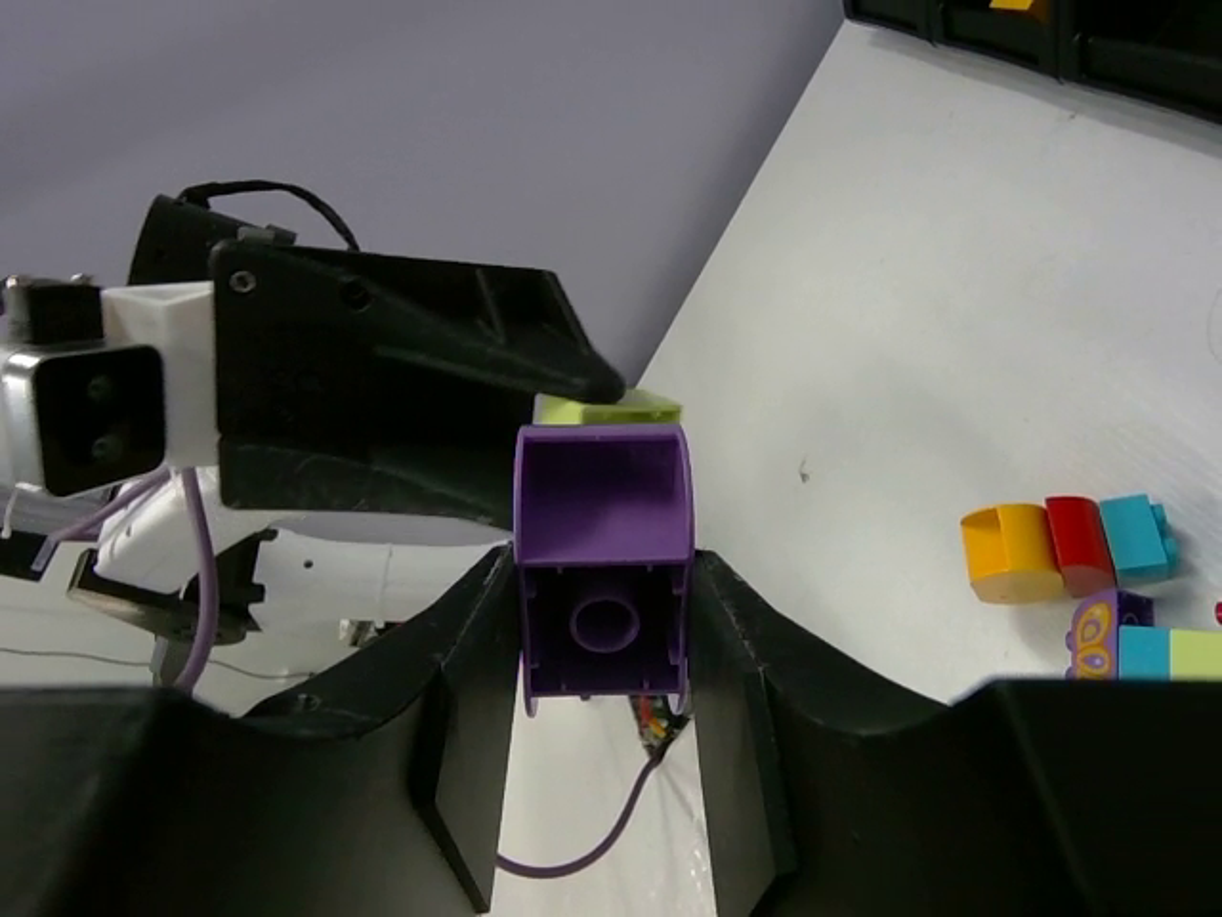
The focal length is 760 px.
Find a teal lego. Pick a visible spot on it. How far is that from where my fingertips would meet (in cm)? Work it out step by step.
Where the fingertips would meet: pixel (604, 561), depth ~ 14.9 cm
Teal lego: pixel (1142, 549), depth ~ 31.6 cm
Ahead = object depth - fingertip depth = 31.6 - 14.9 = 16.7 cm
Right of the fingertips ~ 22.9 cm
Down from the fingertips ~ 1.9 cm
Distance = sqrt(ahead**2 + right**2 + down**2) = sqrt(16.7**2 + 22.9**2 + 1.9**2) = 28.4 cm
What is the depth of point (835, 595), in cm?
50.0
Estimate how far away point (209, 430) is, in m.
0.24
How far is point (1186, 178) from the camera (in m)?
0.37
